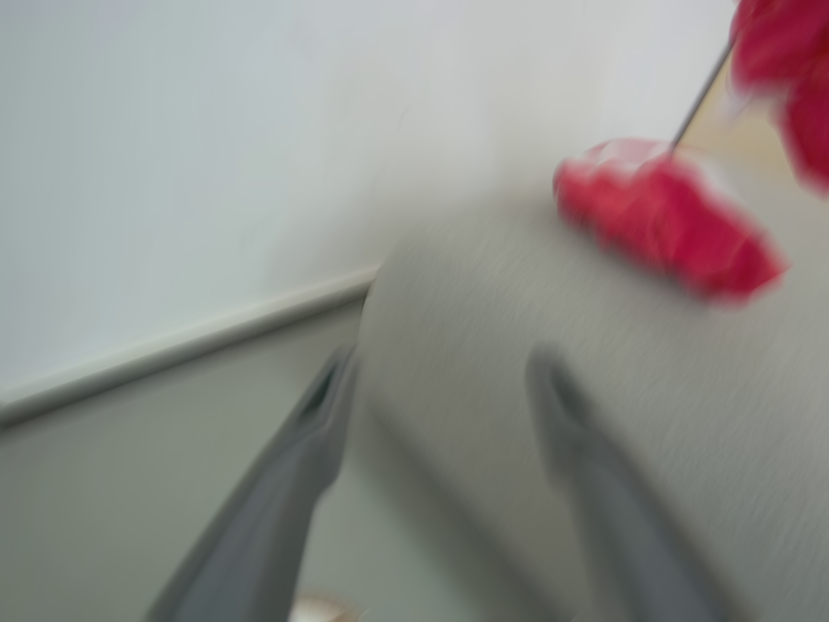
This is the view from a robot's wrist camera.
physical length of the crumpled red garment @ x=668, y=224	22.8 centimeters
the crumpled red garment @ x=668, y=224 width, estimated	10.5 centimeters
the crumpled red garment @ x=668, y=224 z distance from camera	37.3 centimeters
